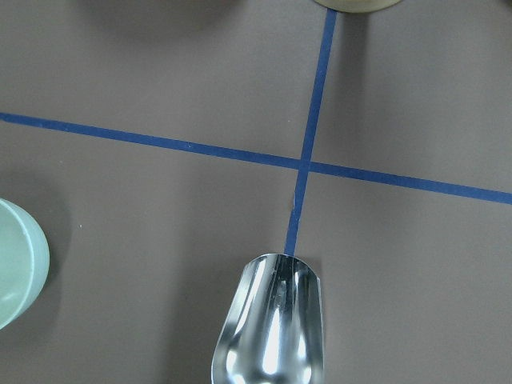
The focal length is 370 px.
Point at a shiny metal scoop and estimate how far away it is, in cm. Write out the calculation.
Location: (270, 340)
Edges: (226, 318), (321, 318)
Apparent size = 321 - 226 = 95 px
Real size ≈ 8.8 cm
Distance from the camera = focal length · real size / apparent size = 370 · 8.8 / 95 = 34.3 cm
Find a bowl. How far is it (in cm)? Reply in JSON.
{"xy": [24, 244], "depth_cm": 39.4}
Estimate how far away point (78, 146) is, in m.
0.40
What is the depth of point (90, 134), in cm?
39.7
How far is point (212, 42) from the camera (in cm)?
38.5
